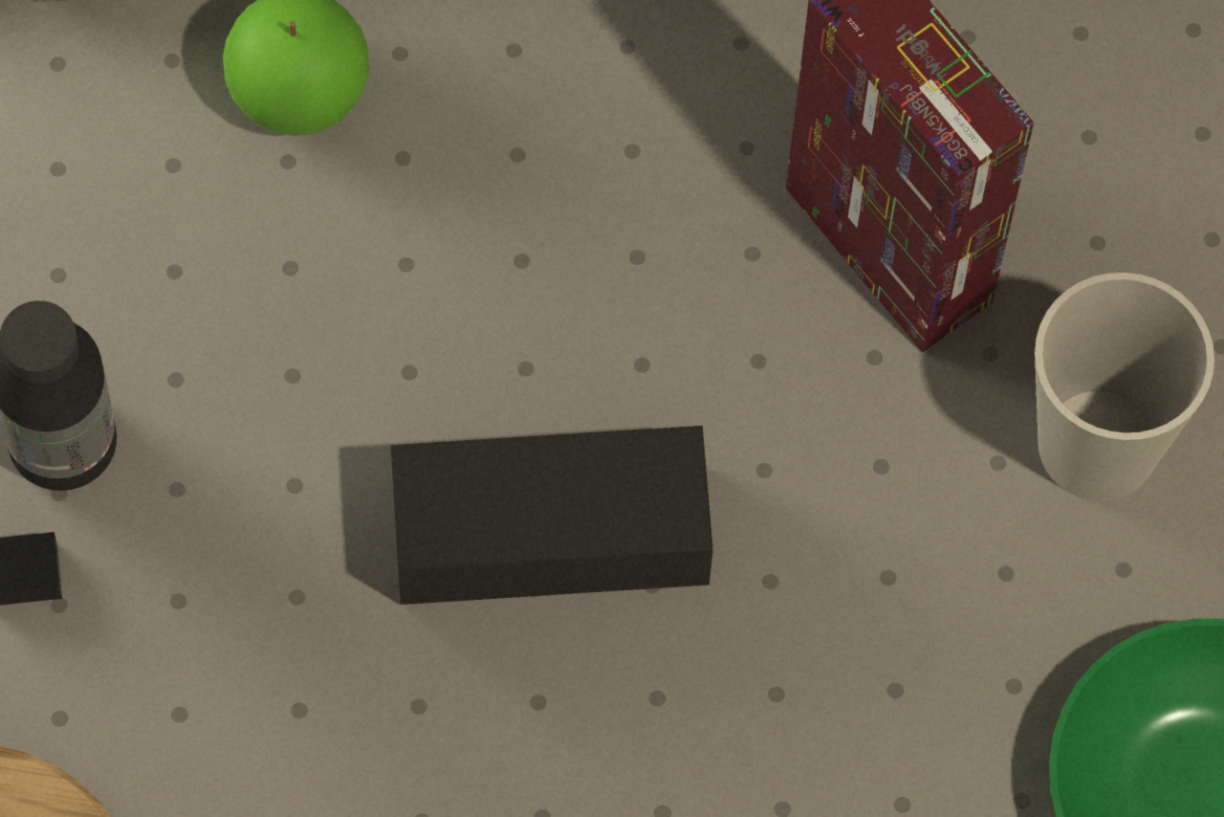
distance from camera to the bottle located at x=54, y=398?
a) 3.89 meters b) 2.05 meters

b) 2.05 meters

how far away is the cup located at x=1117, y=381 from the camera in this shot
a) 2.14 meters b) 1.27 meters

a) 2.14 meters

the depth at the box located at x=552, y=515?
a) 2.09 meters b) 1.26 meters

a) 2.09 meters

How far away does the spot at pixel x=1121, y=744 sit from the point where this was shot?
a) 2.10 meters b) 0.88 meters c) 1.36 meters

a) 2.10 meters

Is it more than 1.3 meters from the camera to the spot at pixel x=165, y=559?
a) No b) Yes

b) Yes

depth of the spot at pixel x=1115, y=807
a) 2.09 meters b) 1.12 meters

a) 2.09 meters

